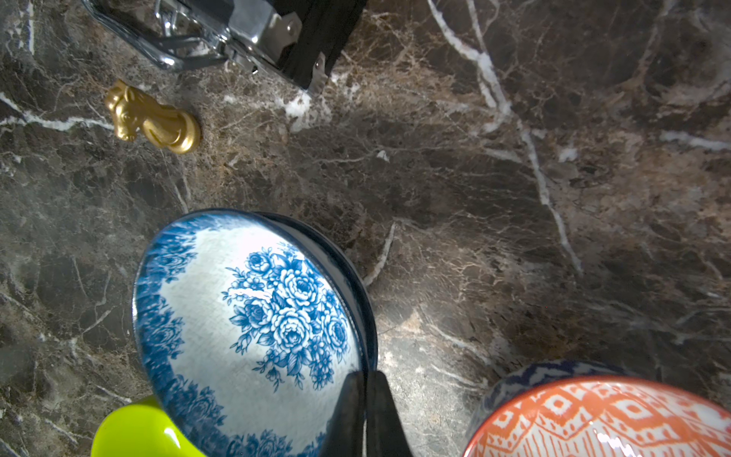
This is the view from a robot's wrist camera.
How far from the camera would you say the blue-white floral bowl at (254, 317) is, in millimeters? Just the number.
153

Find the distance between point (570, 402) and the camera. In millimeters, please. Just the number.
140

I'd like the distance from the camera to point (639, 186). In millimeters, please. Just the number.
133

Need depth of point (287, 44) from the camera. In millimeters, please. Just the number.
120

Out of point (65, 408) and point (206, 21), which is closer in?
point (206, 21)

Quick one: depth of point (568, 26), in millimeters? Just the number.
133

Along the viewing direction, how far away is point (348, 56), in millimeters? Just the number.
161

